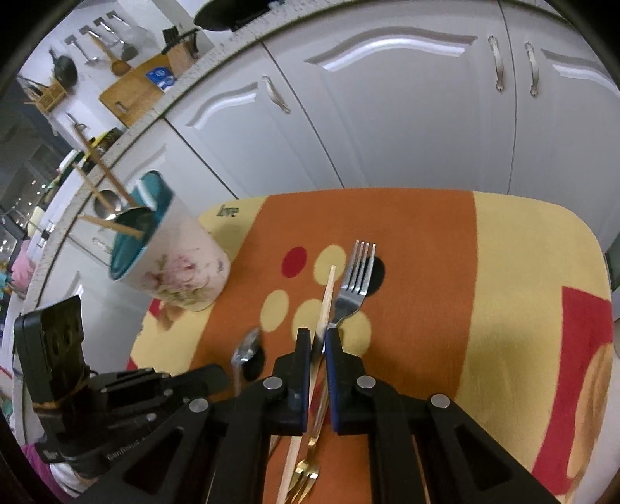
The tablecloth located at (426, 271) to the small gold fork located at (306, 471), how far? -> 18.3 centimetres
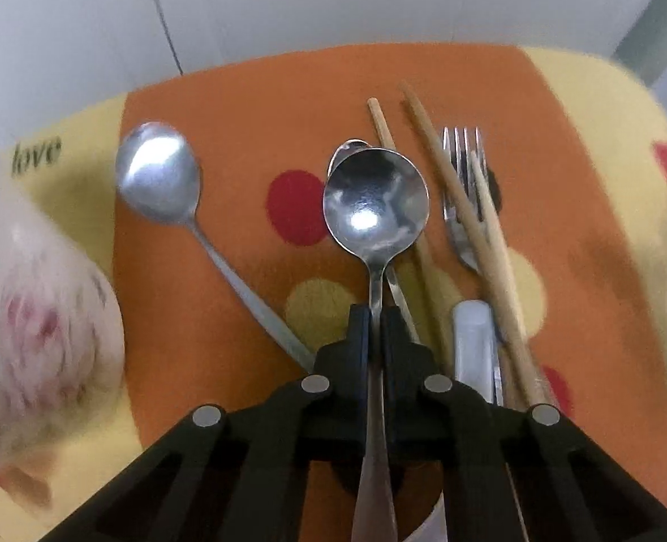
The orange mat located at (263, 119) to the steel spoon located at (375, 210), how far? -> 8.2 centimetres
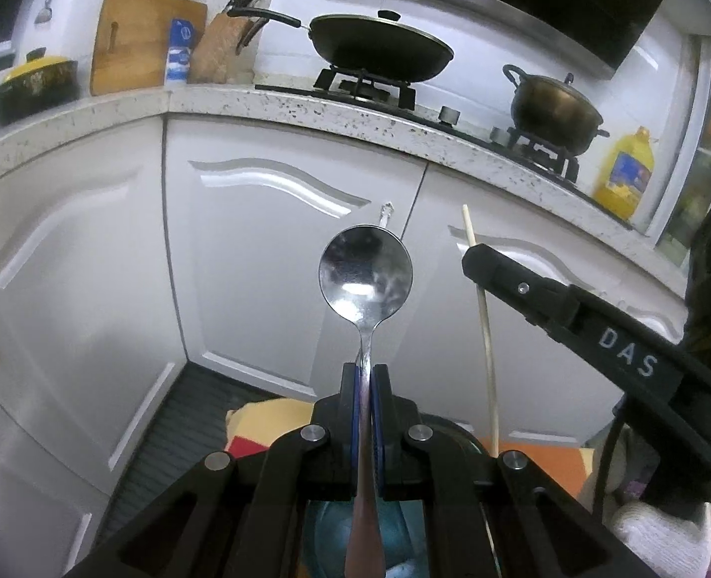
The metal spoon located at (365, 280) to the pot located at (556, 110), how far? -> 68.0 centimetres
